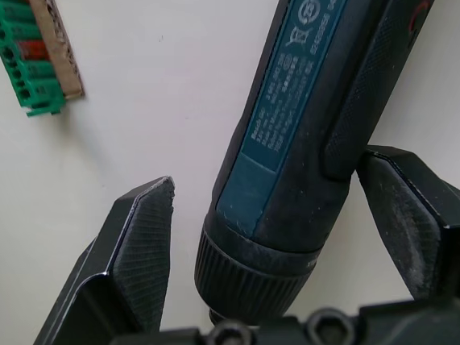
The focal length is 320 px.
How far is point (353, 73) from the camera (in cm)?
7.6
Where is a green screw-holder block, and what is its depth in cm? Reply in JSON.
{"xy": [6, 10], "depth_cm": 11.3}
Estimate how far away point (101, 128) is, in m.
0.134
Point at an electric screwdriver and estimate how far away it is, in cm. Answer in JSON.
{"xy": [348, 21], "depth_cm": 7.2}
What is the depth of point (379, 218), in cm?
8.9
